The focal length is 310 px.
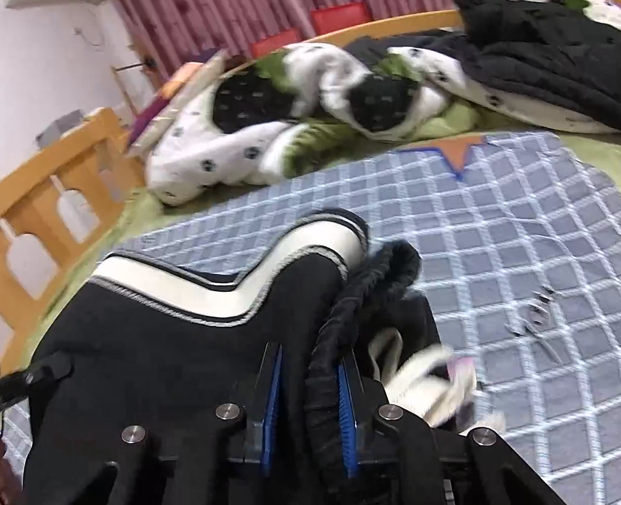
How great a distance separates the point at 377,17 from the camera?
1730 millimetres

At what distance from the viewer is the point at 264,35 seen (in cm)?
183.4

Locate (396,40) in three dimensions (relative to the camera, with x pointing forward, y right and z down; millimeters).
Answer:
(636, 219, -544)

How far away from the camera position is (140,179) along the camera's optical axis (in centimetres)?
109.1

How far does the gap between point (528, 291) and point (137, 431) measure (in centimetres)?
29.7

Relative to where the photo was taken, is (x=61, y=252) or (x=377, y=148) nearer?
(x=377, y=148)

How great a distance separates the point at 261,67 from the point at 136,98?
7.043 ft

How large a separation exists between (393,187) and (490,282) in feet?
0.694

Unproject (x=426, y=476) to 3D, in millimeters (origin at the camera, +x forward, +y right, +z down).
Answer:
(51, 26, 48)

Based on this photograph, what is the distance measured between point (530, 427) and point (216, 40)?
254.7cm

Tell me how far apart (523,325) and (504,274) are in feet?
0.202

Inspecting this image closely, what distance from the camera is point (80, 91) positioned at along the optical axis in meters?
1.345

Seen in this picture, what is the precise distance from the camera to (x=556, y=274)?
227 mm

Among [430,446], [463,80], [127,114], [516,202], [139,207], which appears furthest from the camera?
[127,114]

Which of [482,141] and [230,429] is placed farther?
[482,141]

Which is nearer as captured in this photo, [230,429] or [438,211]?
[230,429]

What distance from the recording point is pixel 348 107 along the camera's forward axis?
1.628 ft

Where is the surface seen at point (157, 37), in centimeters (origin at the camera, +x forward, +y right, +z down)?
(179.2, -119.3, -172.0)

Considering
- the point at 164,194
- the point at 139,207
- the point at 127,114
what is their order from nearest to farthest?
1. the point at 164,194
2. the point at 139,207
3. the point at 127,114

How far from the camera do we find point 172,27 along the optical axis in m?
1.745

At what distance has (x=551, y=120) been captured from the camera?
0.415 metres

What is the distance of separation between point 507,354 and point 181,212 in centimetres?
73.9

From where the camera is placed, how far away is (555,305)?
0.675ft
